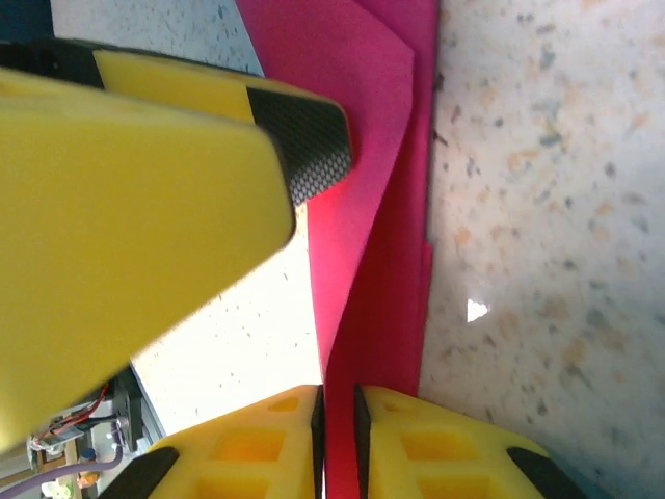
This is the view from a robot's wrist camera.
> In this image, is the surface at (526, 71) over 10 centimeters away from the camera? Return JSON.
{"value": false}
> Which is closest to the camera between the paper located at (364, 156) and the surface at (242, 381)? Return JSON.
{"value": "paper located at (364, 156)"}
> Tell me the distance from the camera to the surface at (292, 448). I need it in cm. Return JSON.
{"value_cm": 6.2}
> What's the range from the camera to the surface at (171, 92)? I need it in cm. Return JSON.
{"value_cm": 8.8}
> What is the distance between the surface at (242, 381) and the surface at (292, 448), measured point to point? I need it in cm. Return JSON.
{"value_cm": 11.2}
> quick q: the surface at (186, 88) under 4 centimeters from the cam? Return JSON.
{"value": false}
